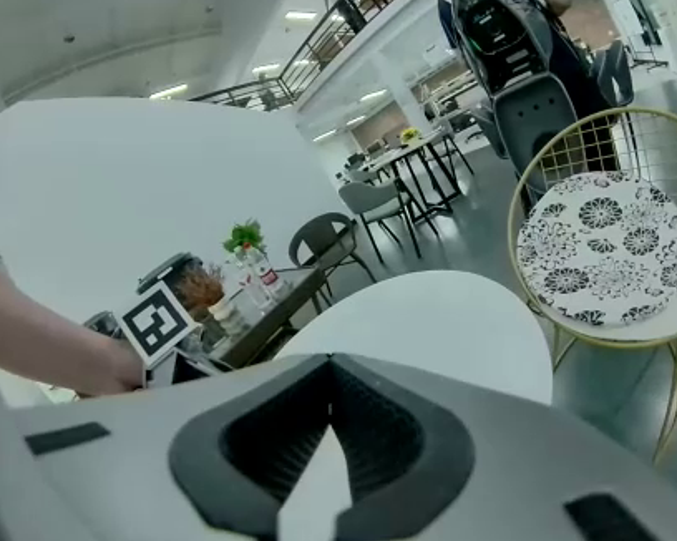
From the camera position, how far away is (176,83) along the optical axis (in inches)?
163.81

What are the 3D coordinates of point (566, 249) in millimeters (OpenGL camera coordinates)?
(543, 33, -479)

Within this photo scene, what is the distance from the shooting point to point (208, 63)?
4.089m

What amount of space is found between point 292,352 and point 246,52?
638.9 centimetres

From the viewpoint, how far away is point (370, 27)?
2911 millimetres

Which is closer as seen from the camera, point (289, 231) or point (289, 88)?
point (289, 231)

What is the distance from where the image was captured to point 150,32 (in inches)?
112.74

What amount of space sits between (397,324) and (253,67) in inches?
262.39

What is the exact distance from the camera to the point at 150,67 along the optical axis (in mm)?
3506

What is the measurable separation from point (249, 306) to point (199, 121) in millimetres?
2810

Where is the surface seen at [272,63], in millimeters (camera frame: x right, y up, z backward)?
(-1541, 4778, -4589)

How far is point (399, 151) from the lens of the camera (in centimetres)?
224.9

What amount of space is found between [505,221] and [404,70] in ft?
11.941

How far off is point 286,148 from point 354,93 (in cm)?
230.4

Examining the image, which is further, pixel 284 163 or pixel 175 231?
pixel 284 163

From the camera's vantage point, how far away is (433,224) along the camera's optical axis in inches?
93.87

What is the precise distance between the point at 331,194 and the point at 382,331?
347.4cm

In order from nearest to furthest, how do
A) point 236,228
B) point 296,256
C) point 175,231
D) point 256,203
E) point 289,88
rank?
1. point 236,228
2. point 296,256
3. point 175,231
4. point 256,203
5. point 289,88

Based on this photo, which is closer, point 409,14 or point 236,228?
point 236,228

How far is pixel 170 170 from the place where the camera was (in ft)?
7.463

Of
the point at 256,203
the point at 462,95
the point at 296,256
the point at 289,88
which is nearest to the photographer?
the point at 296,256

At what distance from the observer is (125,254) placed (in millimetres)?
1958

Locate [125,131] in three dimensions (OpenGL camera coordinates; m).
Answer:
(-2.350, 1.444, -1.978)
